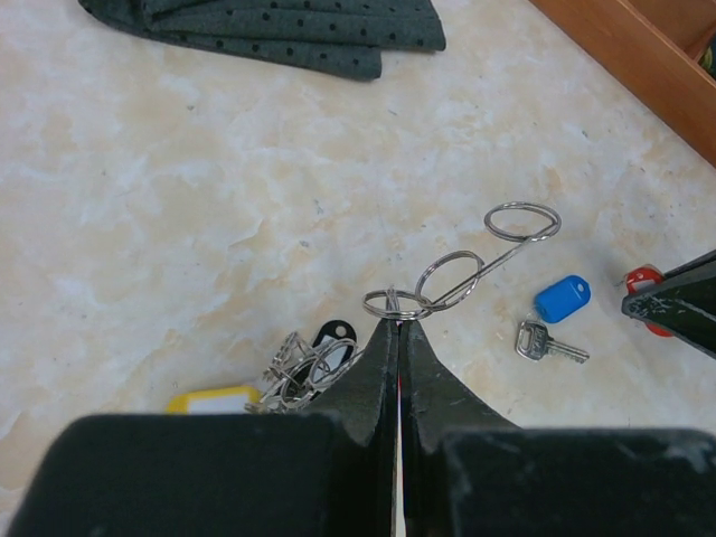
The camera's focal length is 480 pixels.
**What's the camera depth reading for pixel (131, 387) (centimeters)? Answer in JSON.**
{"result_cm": 24.8}

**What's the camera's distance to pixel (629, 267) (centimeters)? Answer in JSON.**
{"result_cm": 33.4}

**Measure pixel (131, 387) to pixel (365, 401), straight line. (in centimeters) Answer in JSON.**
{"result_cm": 20.2}

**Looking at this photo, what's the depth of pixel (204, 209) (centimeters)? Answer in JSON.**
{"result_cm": 28.3}

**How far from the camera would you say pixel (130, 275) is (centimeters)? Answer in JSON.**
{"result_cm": 26.4}

